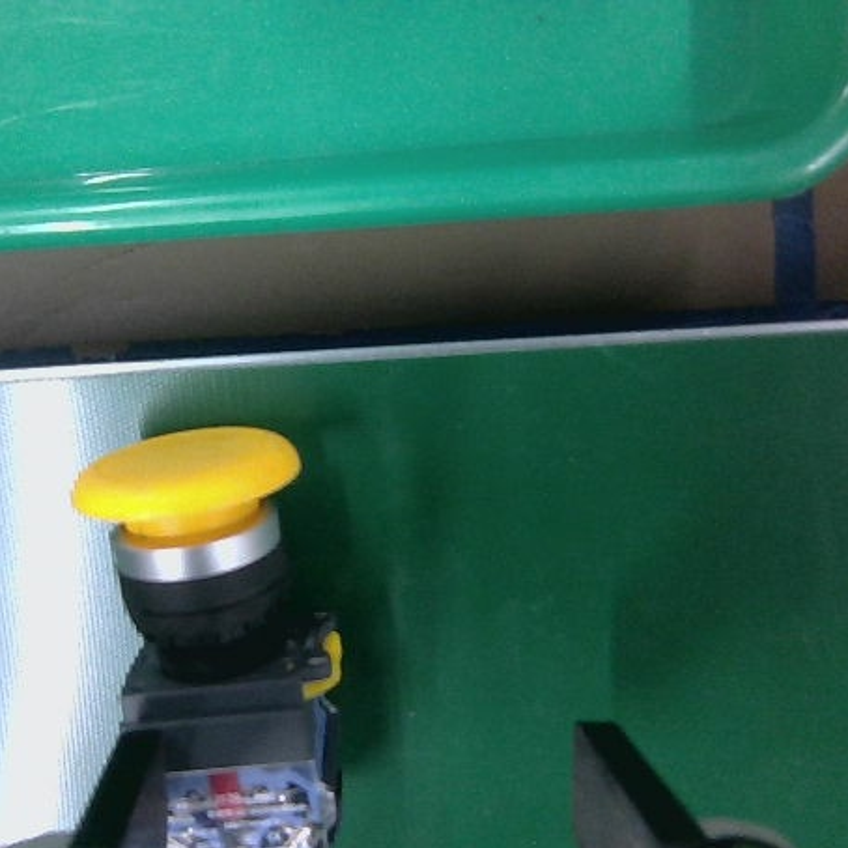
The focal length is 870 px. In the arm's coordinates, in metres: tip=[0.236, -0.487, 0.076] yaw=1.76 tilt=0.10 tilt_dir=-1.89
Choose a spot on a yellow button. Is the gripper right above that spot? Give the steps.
Yellow button: at (191, 484)
Going straight down, the gripper lands at: (366, 727)
Error right in the picture ~ -0.028 m
Error up in the picture ~ 0.053 m
Picture right, in the arm's axes = (cos(yaw), sin(yaw)) = (cos(1.76), sin(1.76)) = (-0.188, 0.982)
Picture up, in the arm's axes = (-sin(yaw), cos(yaw)) = (-0.982, -0.188)
Move = error right * picture right + error up * picture up = -0.028 * (-0.188, 0.982) + 0.053 * (-0.982, -0.188) = (-0.047, -0.037) m
Target = tip + move = (0.236, -0.487) + (-0.047, -0.037) = (0.189, -0.524) m
Length of the move = sqrt((-0.047)**2 + (-0.037)**2) = 0.060 m
Lined up (within 0.02 m)? 0.060 >= 0.02, so no
